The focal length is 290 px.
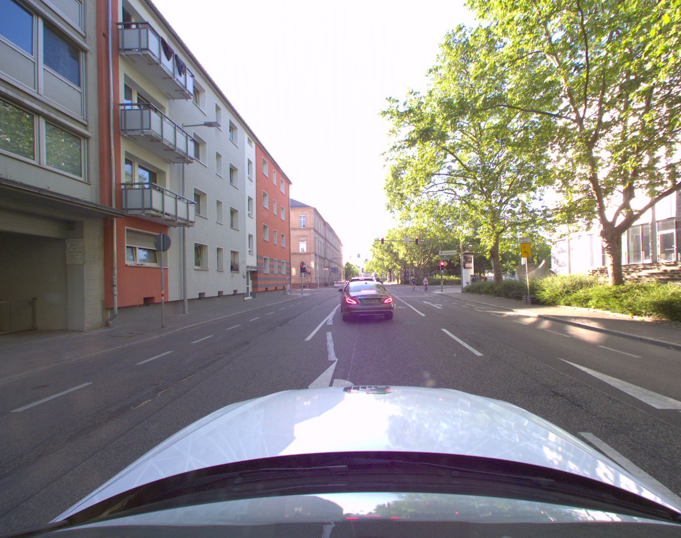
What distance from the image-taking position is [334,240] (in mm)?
77320

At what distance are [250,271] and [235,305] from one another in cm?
553

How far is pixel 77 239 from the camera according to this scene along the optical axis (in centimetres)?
959

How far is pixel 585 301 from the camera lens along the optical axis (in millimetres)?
10856

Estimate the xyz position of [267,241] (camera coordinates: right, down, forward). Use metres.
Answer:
(-6.17, -2.34, 25.36)

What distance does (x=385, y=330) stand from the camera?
27.1 ft

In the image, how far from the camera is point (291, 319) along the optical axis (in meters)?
11.6

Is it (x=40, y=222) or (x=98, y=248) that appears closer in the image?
(x=40, y=222)

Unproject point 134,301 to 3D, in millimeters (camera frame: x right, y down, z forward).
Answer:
(-7475, 1171, 11138)

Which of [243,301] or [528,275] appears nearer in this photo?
[528,275]

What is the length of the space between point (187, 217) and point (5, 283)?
559cm

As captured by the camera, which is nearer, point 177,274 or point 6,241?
point 6,241

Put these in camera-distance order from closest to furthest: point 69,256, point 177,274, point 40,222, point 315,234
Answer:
point 40,222, point 69,256, point 177,274, point 315,234

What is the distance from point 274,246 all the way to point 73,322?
58.8 feet

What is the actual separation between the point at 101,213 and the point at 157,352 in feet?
16.7

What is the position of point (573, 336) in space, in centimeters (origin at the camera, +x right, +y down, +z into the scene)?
(599, 172, 687)

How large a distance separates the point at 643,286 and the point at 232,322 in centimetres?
1536

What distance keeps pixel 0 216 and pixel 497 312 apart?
16.4 m

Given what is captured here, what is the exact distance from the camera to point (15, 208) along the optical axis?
7.94 meters

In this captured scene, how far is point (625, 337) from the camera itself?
674 centimetres

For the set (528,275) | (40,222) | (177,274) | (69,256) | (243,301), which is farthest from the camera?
(243,301)

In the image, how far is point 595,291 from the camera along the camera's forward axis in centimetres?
1043

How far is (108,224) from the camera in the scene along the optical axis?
404 inches
